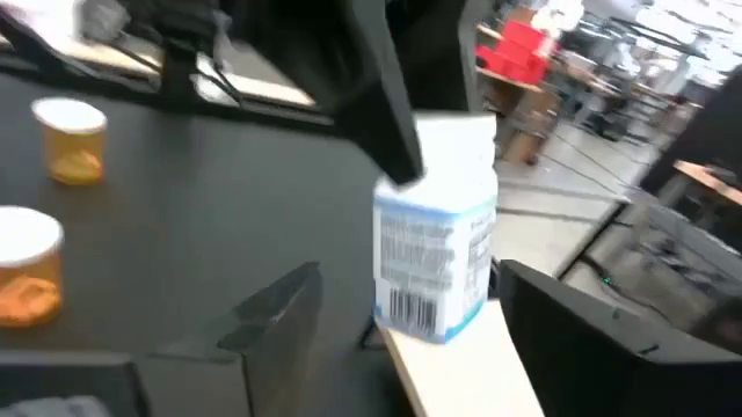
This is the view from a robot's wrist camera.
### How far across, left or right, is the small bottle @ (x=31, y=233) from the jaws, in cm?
left by 21.9

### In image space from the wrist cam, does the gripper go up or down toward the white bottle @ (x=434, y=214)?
up

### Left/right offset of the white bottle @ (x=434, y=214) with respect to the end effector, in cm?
right by 1.0

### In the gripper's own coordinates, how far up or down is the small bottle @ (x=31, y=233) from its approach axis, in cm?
down by 3.7

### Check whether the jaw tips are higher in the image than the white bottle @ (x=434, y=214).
no

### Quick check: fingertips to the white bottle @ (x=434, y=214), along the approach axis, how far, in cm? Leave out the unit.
2.0

